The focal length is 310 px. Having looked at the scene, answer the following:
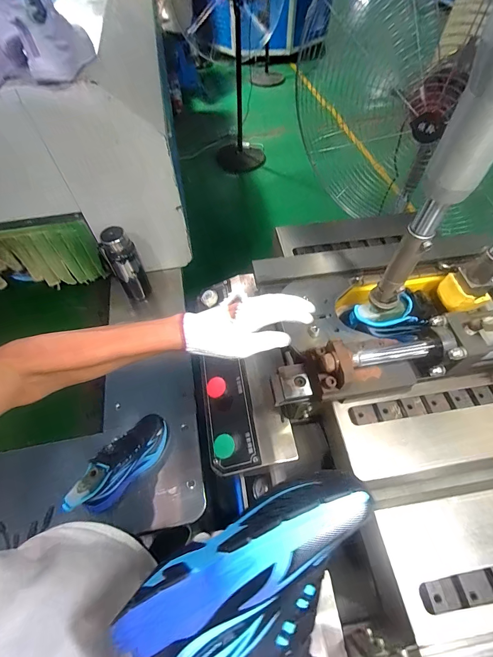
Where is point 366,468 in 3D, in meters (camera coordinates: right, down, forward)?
(0.168, 0.197, 0.442)

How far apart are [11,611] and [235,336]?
324mm

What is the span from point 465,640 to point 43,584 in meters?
0.424

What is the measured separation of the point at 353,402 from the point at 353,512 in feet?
0.875

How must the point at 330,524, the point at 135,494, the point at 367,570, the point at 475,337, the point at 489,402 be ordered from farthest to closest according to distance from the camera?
the point at 135,494
the point at 367,570
the point at 489,402
the point at 475,337
the point at 330,524

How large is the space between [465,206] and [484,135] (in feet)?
1.341

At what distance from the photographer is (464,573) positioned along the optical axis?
0.354 meters

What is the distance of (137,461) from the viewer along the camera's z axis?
0.705m

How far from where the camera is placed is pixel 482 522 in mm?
377

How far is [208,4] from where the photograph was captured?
1849mm

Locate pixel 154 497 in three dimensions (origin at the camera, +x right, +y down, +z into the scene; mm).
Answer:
(-205, 379, 705)

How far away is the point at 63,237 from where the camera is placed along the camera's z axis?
920mm

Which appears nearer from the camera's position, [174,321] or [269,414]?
[174,321]

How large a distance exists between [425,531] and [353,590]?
257 mm

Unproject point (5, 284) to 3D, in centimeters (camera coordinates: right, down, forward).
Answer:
(-77.4, -14.2, 100.8)

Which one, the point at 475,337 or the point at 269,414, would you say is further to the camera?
the point at 269,414

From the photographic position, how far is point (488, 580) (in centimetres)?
35.3

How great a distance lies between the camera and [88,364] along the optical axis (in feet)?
1.326

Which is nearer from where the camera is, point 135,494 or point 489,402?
point 489,402

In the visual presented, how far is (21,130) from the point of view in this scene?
69.4cm

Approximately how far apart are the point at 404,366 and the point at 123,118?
2.530 feet

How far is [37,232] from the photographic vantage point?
89.1 centimetres

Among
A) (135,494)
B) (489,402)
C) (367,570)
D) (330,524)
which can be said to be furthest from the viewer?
(135,494)
